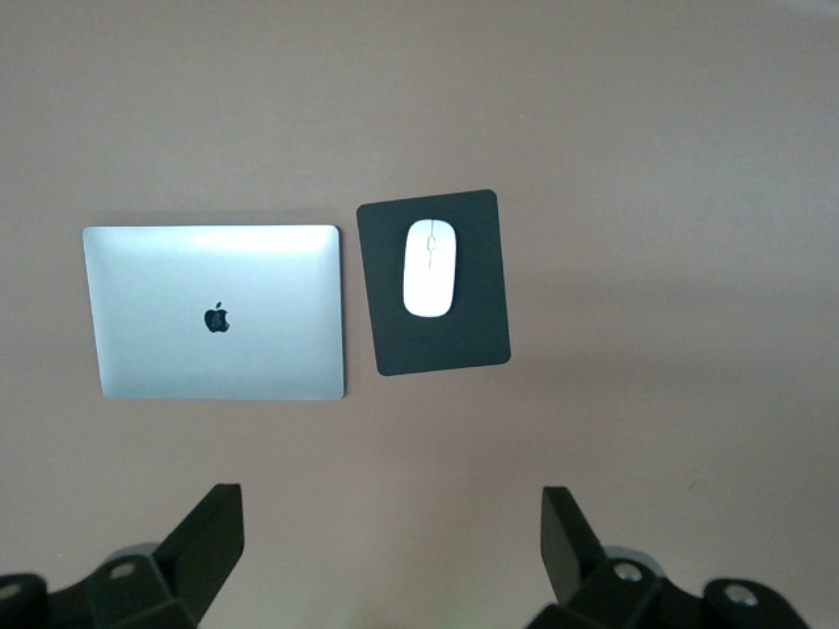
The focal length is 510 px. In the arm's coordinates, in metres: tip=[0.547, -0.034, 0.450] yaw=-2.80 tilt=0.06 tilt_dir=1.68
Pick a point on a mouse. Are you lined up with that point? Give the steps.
Mouse: at (433, 241)
Going straight down, the gripper lands at: (420, 317)
Offset right in the picture: about 0.018 m
Offset up in the picture: about 0.089 m
Picture right, in the arm's axes = (cos(yaw), sin(yaw)) = (cos(-2.80), sin(-2.80)) = (-0.942, -0.335)
Picture up, in the arm's axes = (-sin(yaw), cos(yaw)) = (0.335, -0.942)
Move = offset right * picture right + offset up * picture up = 0.018 * (-0.942, -0.335) + 0.089 * (0.335, -0.942) = (0.013, -0.090) m
Goal = tip + move = (0.547, -0.034) + (0.013, -0.090) = (0.560, -0.124) m
Distance to move = sqrt(0.013^2 + (-0.090)^2) = 0.091 m
Lined up (within 0.02 m)? 0.091 >= 0.02, so no
